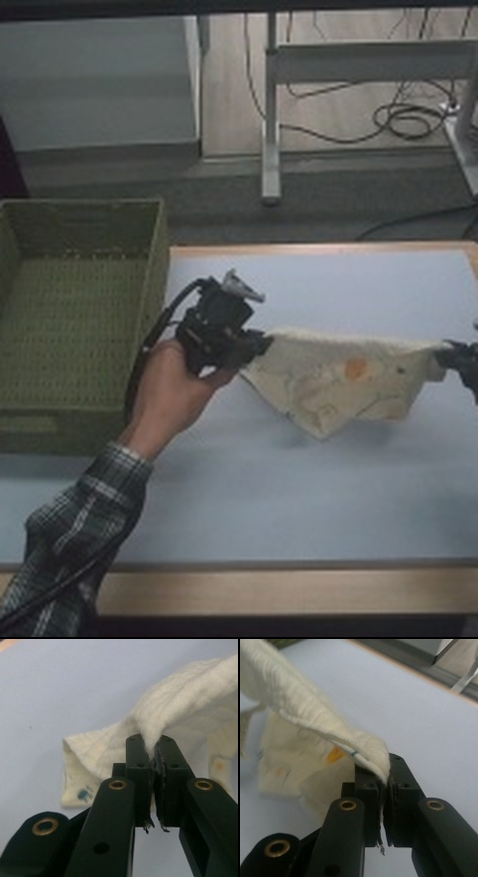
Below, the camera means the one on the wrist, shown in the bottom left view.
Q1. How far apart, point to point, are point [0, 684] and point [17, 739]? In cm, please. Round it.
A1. It comes to 9cm.

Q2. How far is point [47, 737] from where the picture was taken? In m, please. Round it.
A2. Somewhere near 0.26m.

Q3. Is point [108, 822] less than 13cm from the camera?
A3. yep

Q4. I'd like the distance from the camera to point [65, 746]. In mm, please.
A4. Around 243mm.

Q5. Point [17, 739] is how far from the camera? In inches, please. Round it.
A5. 10in or so.

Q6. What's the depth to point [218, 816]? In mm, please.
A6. The depth is 60mm.

